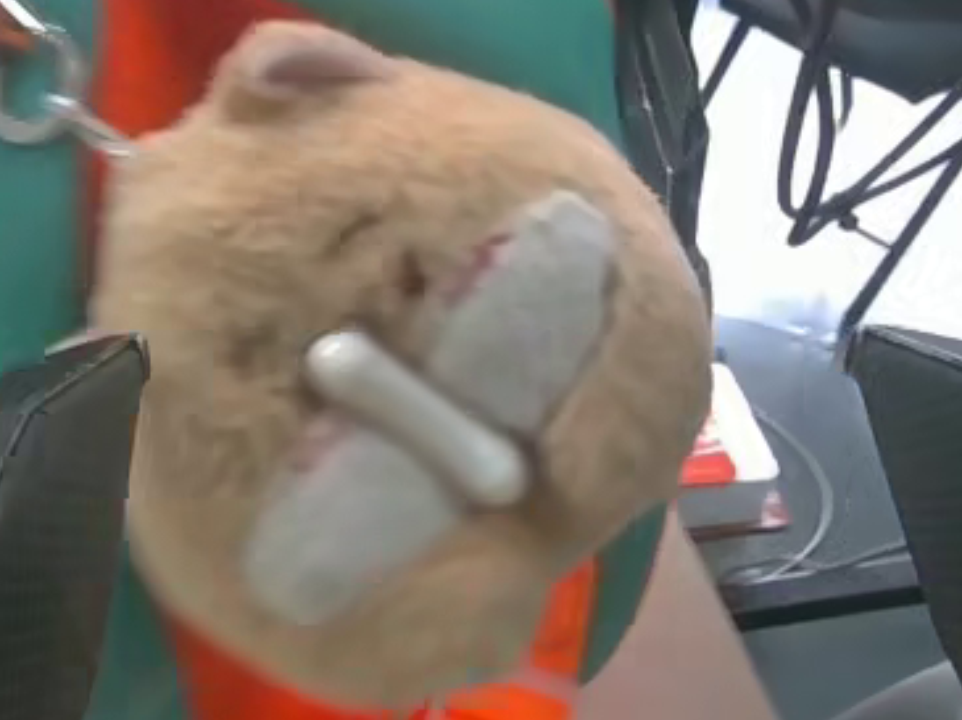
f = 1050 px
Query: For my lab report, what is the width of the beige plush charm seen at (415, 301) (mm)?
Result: Approximately 66mm.
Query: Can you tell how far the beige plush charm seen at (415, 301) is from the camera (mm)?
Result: Approximately 106mm.
